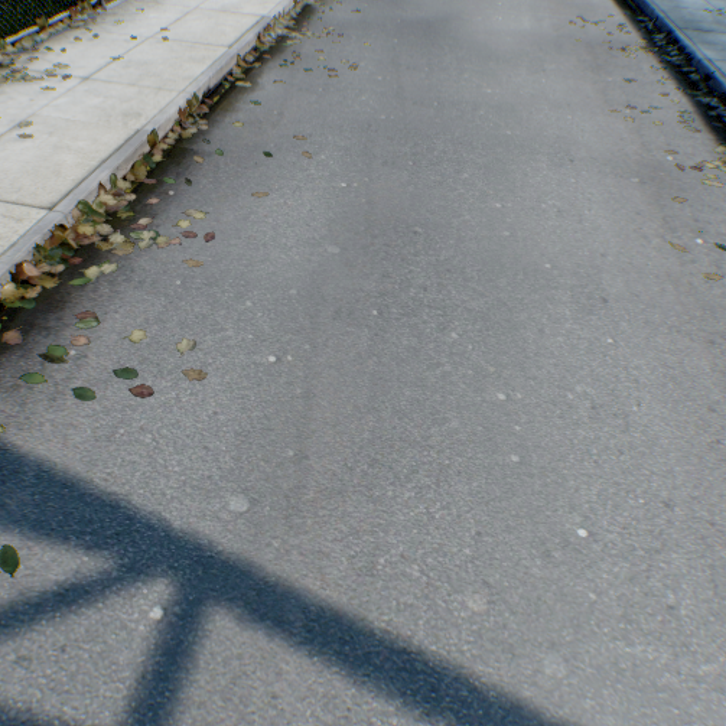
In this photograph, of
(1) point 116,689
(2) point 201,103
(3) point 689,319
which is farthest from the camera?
(2) point 201,103

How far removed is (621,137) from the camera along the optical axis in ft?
21.8

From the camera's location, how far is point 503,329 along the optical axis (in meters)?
3.91

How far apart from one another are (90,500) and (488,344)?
3.01 m

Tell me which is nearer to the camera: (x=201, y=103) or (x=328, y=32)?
(x=201, y=103)

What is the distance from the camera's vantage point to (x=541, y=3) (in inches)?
449

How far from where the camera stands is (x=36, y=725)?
1.92m

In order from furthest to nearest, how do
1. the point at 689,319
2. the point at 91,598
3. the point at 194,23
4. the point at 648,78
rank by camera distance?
the point at 648,78, the point at 194,23, the point at 689,319, the point at 91,598

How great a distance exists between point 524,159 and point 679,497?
4449mm

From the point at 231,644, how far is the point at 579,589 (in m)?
1.87

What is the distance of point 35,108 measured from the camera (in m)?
5.28

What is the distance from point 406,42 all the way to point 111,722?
33.7ft

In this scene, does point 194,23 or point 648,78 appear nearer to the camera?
point 194,23

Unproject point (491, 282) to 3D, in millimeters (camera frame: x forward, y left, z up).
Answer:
(4305, -1142, 729)

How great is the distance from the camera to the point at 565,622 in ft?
8.21

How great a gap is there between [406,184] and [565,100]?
388 centimetres

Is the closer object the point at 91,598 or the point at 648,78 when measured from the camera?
the point at 91,598

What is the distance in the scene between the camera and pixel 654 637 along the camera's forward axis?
252 cm

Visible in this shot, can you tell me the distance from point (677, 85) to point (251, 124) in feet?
23.7

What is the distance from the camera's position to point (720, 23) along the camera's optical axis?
10448mm

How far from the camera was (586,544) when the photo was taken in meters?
2.80

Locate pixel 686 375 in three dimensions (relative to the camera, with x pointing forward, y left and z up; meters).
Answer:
(3.79, -2.47, -0.10)

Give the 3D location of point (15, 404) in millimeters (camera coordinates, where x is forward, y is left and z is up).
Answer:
(2919, 2348, -284)
